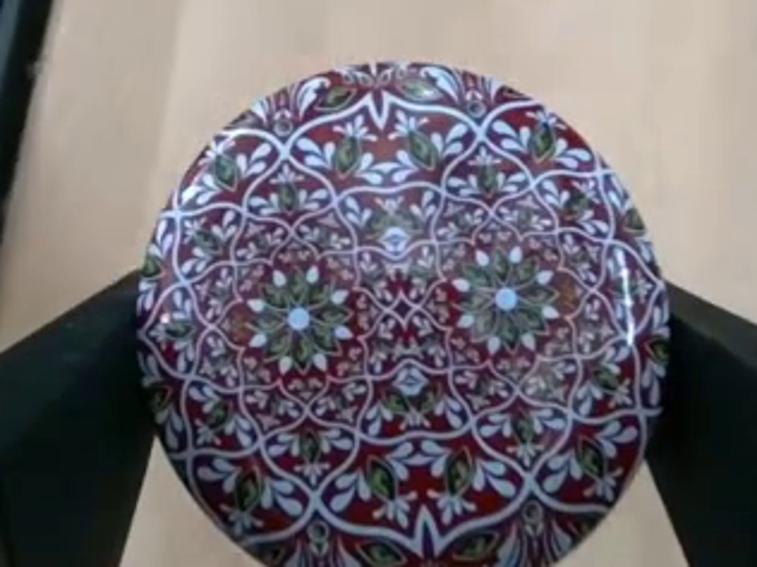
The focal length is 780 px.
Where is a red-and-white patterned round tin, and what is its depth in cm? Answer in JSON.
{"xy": [406, 309], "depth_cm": 8.4}
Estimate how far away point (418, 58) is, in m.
0.229
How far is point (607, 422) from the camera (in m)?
0.083
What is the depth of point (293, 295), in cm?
8.6
